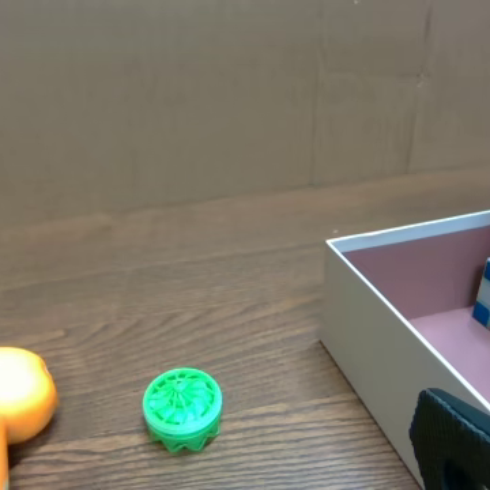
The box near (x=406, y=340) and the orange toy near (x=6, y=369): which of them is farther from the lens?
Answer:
the orange toy
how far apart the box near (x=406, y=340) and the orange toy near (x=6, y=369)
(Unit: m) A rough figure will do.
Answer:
0.23 m
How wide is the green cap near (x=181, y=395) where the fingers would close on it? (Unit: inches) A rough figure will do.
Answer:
2 in
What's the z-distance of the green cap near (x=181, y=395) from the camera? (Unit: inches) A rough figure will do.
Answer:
11 in
